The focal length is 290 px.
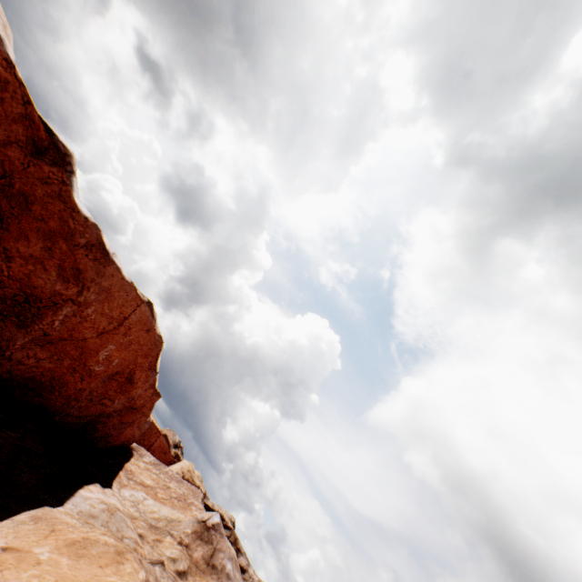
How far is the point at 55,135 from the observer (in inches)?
499

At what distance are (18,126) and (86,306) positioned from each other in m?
8.24

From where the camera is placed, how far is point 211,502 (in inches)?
1998

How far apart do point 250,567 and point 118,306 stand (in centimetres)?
5069

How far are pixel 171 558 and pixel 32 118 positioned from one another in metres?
23.1

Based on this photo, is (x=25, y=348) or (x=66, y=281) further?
(x=25, y=348)

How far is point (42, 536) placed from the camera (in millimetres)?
9641

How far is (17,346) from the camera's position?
47.7ft

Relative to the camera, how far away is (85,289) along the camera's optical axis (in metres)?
14.7

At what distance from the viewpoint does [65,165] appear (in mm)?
13211

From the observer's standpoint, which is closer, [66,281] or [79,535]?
[79,535]

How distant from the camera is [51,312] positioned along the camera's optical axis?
1435cm

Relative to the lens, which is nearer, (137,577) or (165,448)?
(137,577)

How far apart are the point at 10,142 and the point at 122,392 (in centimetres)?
1702

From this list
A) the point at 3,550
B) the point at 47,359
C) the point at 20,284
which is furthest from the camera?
the point at 47,359

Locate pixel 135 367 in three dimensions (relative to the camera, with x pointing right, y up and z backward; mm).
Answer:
(-11156, -5529, -20938)

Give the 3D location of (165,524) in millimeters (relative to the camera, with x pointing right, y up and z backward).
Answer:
(-8560, -15969, -19922)

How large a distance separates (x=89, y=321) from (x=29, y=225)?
5.50 m

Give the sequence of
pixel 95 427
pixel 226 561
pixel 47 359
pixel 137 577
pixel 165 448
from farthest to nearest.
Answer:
pixel 165 448
pixel 95 427
pixel 226 561
pixel 47 359
pixel 137 577

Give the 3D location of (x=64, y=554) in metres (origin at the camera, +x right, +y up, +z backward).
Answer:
(-7.35, -8.52, -9.42)

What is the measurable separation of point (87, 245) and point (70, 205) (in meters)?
1.92

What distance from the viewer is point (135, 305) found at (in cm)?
1731

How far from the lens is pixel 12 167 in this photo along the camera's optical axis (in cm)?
1245
